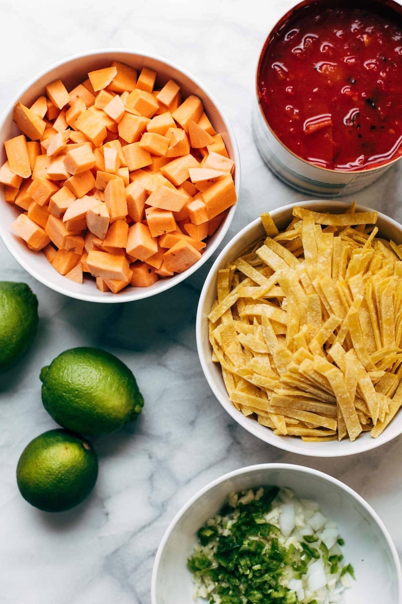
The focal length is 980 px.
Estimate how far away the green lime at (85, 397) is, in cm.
62.3
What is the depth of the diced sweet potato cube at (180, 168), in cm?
60.4
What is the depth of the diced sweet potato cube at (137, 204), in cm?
59.9
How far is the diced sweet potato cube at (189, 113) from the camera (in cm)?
61.4
